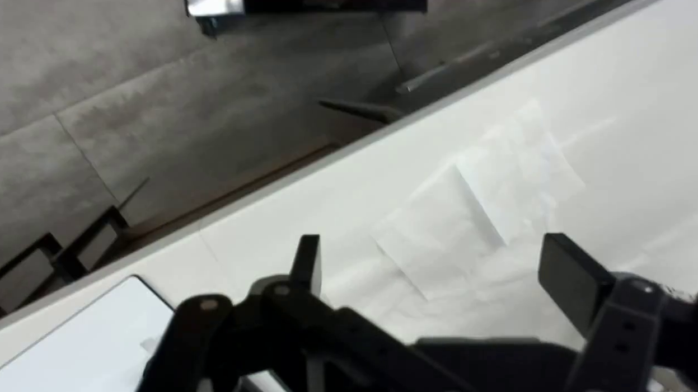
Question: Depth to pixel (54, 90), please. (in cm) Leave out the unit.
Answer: 103.9

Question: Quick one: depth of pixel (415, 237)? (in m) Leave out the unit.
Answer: 0.448

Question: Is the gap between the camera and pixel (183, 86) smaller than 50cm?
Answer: No.

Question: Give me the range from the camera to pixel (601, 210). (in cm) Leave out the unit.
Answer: 50.5

